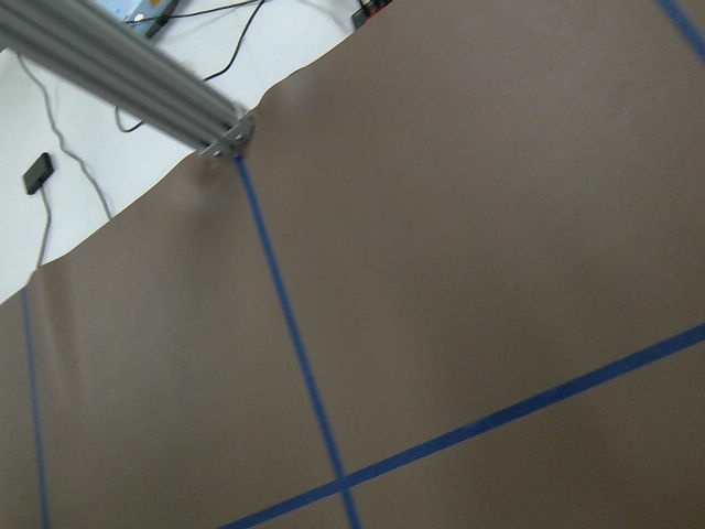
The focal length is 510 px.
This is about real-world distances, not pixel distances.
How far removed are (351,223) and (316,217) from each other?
0.04 meters

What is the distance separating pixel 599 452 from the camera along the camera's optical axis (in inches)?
13.62

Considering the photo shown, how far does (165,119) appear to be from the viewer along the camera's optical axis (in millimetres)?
461

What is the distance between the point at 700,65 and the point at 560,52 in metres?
0.10

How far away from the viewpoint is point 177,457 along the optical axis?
1.534ft

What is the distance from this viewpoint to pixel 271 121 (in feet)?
1.70

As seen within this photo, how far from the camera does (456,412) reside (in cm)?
38.7

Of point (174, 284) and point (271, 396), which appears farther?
point (174, 284)

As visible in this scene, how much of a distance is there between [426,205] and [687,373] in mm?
224

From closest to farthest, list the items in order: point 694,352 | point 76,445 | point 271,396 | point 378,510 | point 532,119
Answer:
1. point 694,352
2. point 378,510
3. point 532,119
4. point 271,396
5. point 76,445

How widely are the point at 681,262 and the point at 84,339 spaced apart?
557 millimetres

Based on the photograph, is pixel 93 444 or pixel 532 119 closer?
pixel 532 119

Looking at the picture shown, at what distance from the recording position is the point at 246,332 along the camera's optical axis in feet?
1.55

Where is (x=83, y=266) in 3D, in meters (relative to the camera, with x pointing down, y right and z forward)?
(0.004, -0.303, 0.570)

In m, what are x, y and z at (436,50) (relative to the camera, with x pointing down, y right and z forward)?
(-0.195, 0.077, 0.466)

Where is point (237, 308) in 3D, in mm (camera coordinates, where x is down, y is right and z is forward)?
(43, -109, 482)

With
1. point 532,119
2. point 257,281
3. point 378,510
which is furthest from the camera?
point 257,281

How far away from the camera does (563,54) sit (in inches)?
16.55

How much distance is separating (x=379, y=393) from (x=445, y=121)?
240mm

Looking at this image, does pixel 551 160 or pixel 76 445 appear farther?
pixel 76 445

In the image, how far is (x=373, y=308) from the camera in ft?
1.41

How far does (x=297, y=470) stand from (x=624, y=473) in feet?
0.80

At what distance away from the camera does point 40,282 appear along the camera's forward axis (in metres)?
0.59
